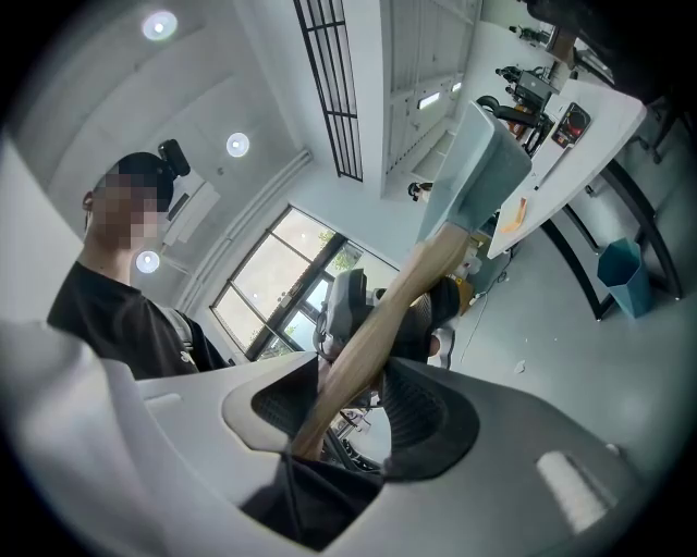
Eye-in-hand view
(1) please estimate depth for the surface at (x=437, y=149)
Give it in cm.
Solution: 386.9 centimeters.
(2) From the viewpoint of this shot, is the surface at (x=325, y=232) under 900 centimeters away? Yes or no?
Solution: Yes.
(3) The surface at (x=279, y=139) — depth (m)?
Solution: 3.185 meters.
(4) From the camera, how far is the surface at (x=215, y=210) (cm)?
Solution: 309.8 centimeters.
